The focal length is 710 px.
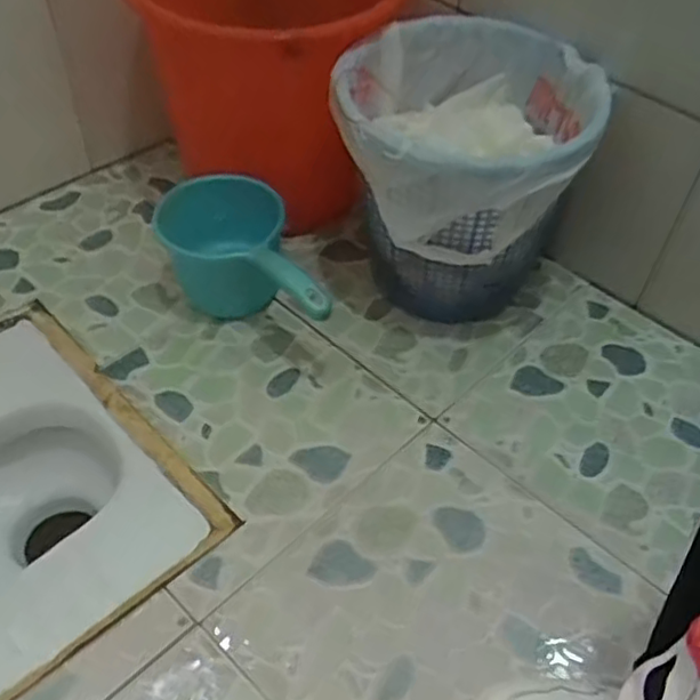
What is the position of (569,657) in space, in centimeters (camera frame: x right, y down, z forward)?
(18.2, 25.5, 57.1)

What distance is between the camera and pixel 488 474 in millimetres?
691

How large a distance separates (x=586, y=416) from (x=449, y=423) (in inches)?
5.76

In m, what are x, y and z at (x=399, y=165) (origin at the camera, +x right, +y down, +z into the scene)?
(0.046, -0.170, 0.656)

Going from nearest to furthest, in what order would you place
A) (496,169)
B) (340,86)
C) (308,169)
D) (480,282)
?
(496,169)
(340,86)
(480,282)
(308,169)

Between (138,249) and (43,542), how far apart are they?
0.380 m

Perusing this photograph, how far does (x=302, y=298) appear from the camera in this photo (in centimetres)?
69.9

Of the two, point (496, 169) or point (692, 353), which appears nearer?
point (496, 169)

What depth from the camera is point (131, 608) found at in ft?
1.992

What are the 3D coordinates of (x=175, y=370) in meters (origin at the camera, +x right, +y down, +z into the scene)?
(-0.190, 0.023, 0.783)

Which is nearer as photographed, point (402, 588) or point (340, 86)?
point (402, 588)

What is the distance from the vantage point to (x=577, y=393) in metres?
0.760

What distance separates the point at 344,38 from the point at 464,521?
18.04 inches

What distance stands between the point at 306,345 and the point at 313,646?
0.341 metres

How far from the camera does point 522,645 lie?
0.583 m

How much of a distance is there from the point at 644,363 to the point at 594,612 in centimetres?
31.7

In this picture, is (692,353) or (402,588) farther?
(692,353)

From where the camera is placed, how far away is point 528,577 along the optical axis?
2.042 feet

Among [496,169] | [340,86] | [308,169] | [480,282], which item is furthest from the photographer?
[308,169]

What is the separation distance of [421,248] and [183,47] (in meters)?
0.324

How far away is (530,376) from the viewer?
0.785m

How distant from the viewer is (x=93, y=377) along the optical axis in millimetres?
779

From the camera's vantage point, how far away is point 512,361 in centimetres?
79.9
